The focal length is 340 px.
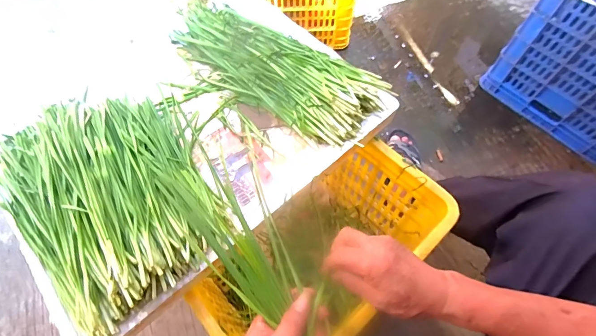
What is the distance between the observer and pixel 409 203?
0.63 meters

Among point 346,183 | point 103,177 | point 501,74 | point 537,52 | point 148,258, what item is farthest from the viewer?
point 501,74

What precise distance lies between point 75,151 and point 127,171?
0.253 ft

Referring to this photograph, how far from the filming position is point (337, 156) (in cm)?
53.8

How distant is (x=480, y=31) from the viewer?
1279mm

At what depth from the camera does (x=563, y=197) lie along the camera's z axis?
0.49 meters

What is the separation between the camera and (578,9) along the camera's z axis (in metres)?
0.79

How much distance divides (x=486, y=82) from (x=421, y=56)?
0.22 m

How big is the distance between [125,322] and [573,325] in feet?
1.61

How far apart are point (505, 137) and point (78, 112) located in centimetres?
106.9

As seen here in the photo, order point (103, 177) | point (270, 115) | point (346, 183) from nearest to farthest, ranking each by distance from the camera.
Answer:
point (103, 177) < point (270, 115) < point (346, 183)

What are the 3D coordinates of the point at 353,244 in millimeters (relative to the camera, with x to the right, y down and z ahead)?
(62, 86, 392)

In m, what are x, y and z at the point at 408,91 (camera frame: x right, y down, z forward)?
(0.356, -0.251, 1.122)

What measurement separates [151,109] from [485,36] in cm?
122.9

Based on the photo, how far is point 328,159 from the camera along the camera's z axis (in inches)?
21.17

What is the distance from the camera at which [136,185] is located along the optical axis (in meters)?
0.46

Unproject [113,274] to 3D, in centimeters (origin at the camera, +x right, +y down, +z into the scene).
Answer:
(-20.9, 12.0, 37.4)

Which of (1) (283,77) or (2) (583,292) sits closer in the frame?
(2) (583,292)

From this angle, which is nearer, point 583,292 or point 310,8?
point 583,292

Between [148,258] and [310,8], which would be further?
[310,8]

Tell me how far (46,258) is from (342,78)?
500 mm

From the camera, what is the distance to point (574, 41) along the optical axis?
2.753 ft

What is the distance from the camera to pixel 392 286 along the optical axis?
0.37 meters
